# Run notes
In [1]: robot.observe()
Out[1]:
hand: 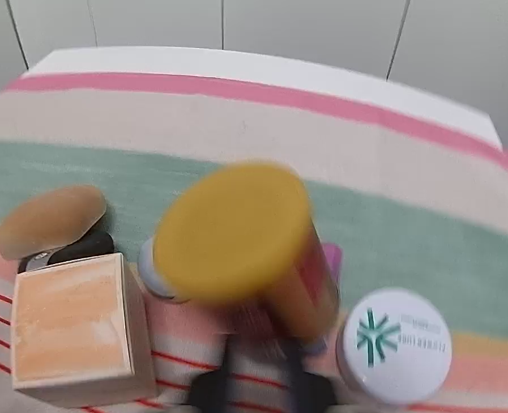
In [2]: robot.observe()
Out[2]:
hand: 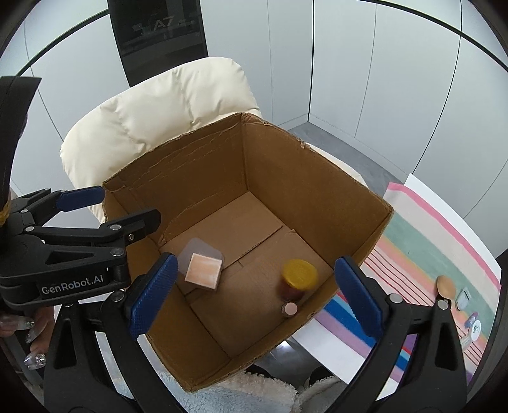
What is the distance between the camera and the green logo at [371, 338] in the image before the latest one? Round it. Roughly 14 centimeters.
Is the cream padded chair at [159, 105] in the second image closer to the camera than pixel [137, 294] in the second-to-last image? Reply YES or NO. NO.
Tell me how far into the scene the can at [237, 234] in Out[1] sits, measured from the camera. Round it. Roughly 10 centimeters.
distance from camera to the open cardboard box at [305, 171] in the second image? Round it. Roughly 28 centimeters.
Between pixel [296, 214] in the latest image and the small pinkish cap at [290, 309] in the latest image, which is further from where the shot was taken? Pixel [296, 214] in the latest image.
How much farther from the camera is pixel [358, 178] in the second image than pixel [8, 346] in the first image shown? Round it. 21 centimeters.
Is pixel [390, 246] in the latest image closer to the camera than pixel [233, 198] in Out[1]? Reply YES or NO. NO.
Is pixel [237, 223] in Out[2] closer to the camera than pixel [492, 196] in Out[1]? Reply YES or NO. NO.
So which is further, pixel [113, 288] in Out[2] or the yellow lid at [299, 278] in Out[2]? The yellow lid at [299, 278] in Out[2].
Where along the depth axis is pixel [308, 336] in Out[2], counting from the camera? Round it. Roughly 25 centimeters.
